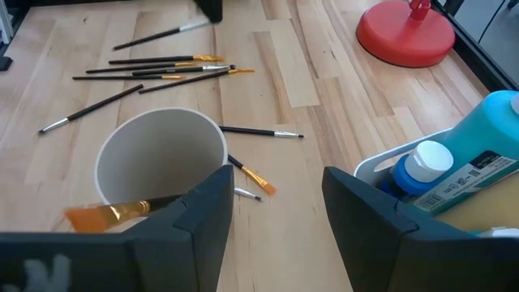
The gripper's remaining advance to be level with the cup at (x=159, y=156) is 0.104 m.
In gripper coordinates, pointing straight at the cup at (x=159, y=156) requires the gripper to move down.
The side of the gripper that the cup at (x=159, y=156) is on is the left.
